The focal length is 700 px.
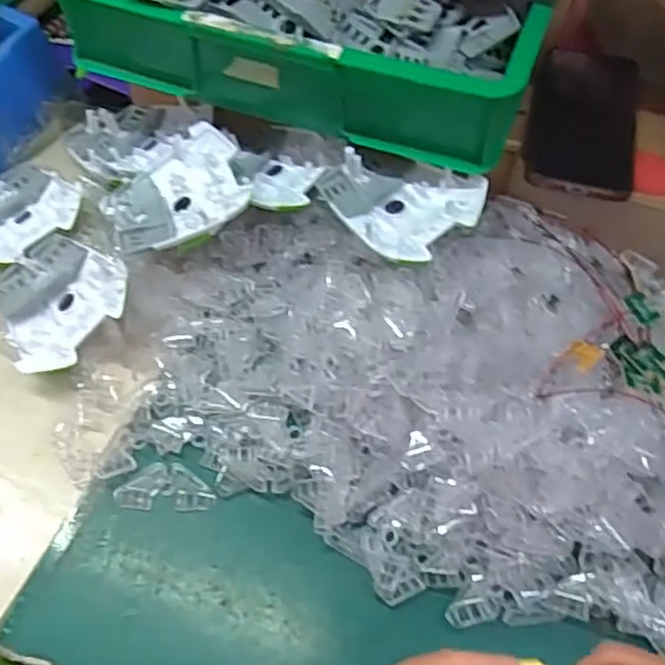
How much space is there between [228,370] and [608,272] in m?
0.294

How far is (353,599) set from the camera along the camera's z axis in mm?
435

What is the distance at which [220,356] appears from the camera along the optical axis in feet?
1.676

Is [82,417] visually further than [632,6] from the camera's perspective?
No

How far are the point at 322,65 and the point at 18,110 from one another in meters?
0.315

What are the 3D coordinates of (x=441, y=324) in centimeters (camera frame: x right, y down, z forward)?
(7.5, -0.5, 47.4)

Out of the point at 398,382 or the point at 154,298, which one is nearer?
the point at 398,382

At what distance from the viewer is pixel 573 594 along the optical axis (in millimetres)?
419

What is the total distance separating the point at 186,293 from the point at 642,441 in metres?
0.336

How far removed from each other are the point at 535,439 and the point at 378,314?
13.1cm

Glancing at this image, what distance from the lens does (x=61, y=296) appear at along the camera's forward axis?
0.537 m

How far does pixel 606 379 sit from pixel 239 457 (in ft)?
0.837

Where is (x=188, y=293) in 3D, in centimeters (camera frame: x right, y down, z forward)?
(-11.0, -3.0, 53.3)

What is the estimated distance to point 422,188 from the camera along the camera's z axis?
532 millimetres

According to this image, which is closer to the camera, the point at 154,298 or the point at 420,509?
the point at 420,509

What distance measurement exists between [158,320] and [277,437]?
0.138 meters

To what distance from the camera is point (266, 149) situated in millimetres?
595

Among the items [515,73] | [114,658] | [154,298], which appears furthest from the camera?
[154,298]

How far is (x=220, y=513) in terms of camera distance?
46.1 centimetres

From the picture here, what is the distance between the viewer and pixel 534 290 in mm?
502

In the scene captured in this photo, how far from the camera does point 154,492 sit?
1.537ft

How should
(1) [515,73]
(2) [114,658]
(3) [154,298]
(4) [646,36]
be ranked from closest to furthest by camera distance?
(2) [114,658]
(1) [515,73]
(3) [154,298]
(4) [646,36]

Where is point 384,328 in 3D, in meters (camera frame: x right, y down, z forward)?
(0.035, -0.003, 0.470)
